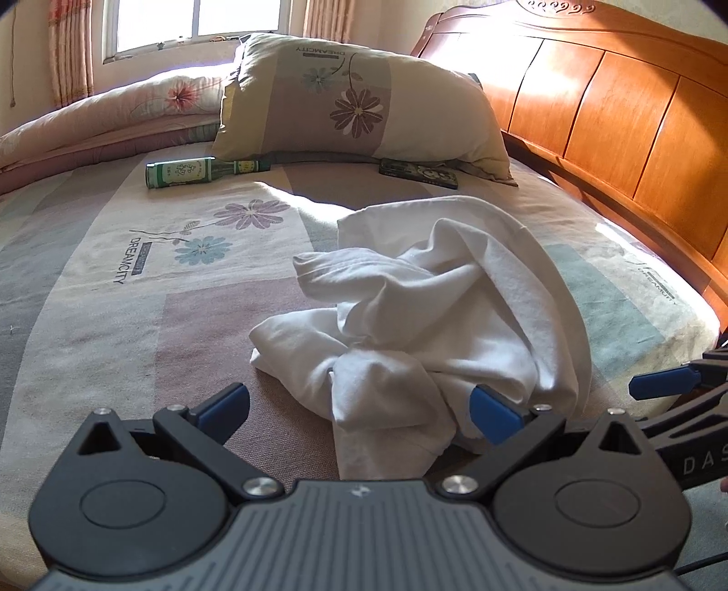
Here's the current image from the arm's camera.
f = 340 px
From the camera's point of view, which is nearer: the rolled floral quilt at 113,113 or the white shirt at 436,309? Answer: the white shirt
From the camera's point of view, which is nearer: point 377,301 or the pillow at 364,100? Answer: point 377,301
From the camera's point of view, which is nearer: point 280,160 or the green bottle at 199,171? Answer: the green bottle at 199,171
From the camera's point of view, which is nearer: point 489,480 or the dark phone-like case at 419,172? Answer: point 489,480
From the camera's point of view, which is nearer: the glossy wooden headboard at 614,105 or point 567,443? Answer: point 567,443
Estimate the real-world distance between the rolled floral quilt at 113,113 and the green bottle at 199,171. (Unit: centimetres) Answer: ~42.0 cm
